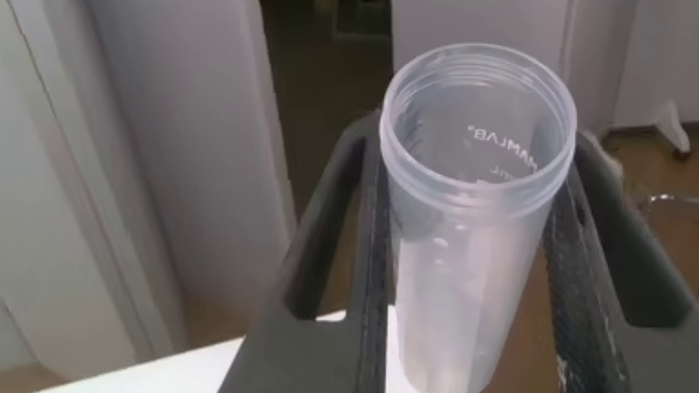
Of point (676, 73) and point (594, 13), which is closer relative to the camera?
point (594, 13)

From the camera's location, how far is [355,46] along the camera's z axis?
234.2 cm

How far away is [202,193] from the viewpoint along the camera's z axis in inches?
43.47

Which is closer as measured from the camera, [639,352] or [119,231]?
[639,352]

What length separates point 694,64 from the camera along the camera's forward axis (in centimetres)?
160.0

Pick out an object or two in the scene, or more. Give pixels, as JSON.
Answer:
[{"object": "apparently empty clear test tube", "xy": [472, 224]}]

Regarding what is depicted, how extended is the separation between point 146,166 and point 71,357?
1.279 feet

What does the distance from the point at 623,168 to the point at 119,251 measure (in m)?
1.307

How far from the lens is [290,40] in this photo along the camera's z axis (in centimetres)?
240.7

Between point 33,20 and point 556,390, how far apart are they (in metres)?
1.031

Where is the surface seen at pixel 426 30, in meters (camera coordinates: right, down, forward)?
(0.171, -0.363, 1.261)

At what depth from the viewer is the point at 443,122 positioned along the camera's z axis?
12.3cm

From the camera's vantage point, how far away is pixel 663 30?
1533 mm

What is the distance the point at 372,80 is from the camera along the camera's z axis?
2.134m

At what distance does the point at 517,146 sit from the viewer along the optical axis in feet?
0.396

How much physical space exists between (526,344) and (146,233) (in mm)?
757

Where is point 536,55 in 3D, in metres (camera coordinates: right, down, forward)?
(0.422, -0.318, 1.283)

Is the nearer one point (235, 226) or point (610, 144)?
point (235, 226)
